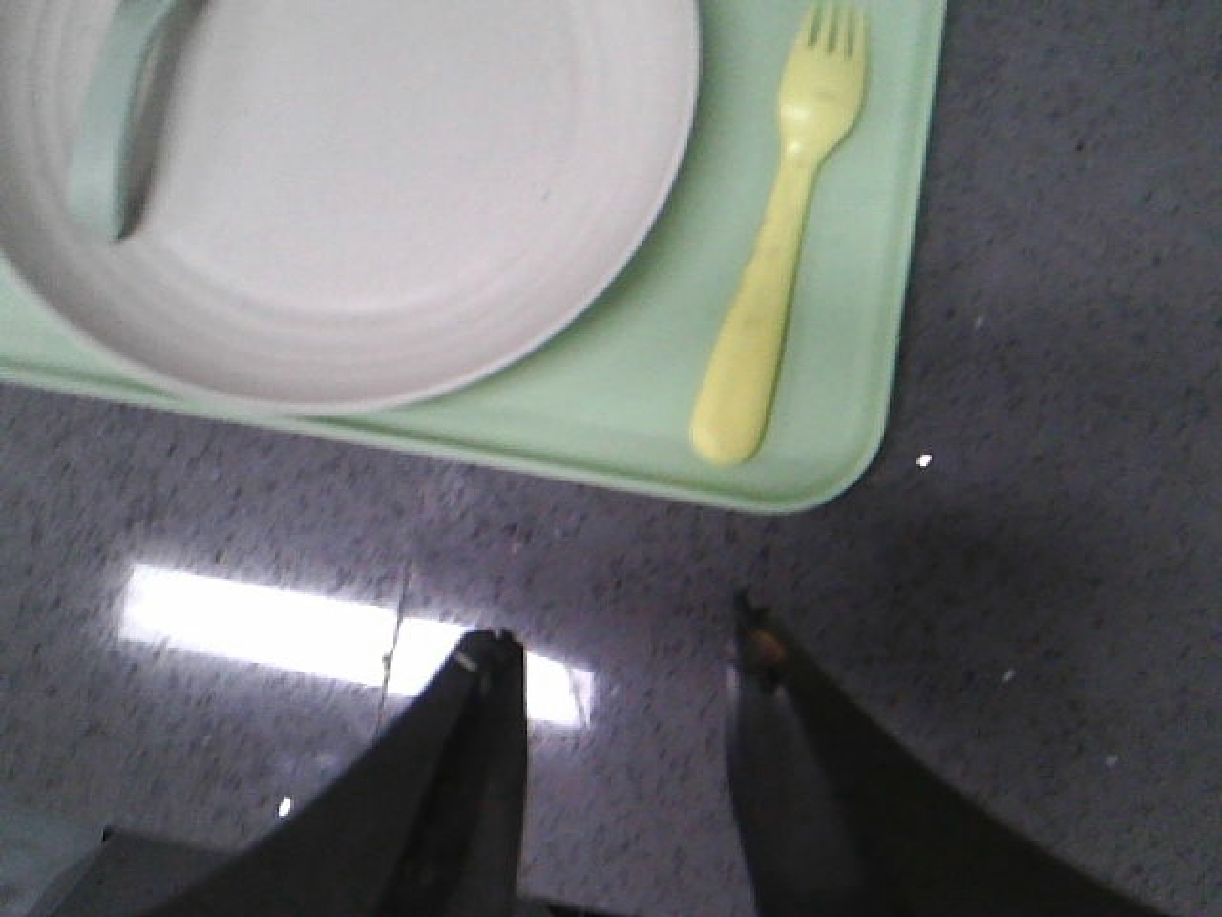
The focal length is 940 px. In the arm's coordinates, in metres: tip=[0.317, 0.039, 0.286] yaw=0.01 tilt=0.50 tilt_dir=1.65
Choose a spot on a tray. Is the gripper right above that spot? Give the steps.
Tray: pixel (592, 411)
Where the gripper would land: (649, 616)
Gap right in the picture ≈ -0.015 m
Gap up in the picture ≈ 0.064 m
Picture right, in the arm's axes = (cos(yaw), sin(yaw)) = (cos(0.01), sin(0.01)) = (1.000, 0.010)
Picture up, in the arm's axes = (-sin(yaw), cos(yaw)) = (-0.010, 1.000)
Move = gap right × picture right + gap up × picture up = -0.015 × (1.000, 0.010) + 0.064 × (-0.010, 1.000) = (-0.016, 0.064) m
New position = tip + move = (0.317, 0.039) + (-0.016, 0.064) = (0.301, 0.103) m
Length of the move = √((-0.016)² + 0.064²) = 0.066 m
Lined up (within 0.02 m)? 0.066 ≥ 0.02, so no
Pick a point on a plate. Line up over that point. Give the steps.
Plate: pixel (401, 186)
Where the gripper would land: (649, 616)
Gap right in the picture ≈ -0.075 m
Gap up in the picture ≈ 0.139 m
Picture right, in the arm's axes = (cos(yaw), sin(yaw)) = (cos(0.01), sin(0.01)) = (1.000, 0.010)
Picture up, in the arm's axes = (-sin(yaw), cos(yaw)) = (-0.010, 1.000)
Move = gap right × picture right + gap up × picture up = -0.075 × (1.000, 0.010) + 0.139 × (-0.010, 1.000) = (-0.076, 0.138) m
New position = tip + move = (0.317, 0.039) + (-0.076, 0.138) = (0.241, 0.177) m
Length of the move = √((-0.076)² + 0.138²) = 0.158 m
Lined up before the move (within 0.02 m)? 0.158 ≥ 0.02, so no
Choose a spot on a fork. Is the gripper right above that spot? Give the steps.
Fork: pixel (821, 96)
Where the gripper would land: (649, 616)
Gap right in the picture ≈ 0.060 m
Gap up in the picture ≈ 0.160 m
Picture right, in the arm's axes = (cos(yaw), sin(yaw)) = (cos(0.01), sin(0.01)) = (1.000, 0.010)
Picture up, in the arm's axes = (-sin(yaw), cos(yaw)) = (-0.010, 1.000)
Move = gap right × picture right + gap up × picture up = 0.060 × (1.000, 0.010) + 0.160 × (-0.010, 1.000) = (0.058, 0.161) m
New position = tip + move = (0.317, 0.039) + (0.058, 0.161) = (0.375, 0.200) m
Length of the move = √(0.058² + 0.161²) = 0.171 m
Lined up (within 0.02 m)? 0.171 ≥ 0.02, so no
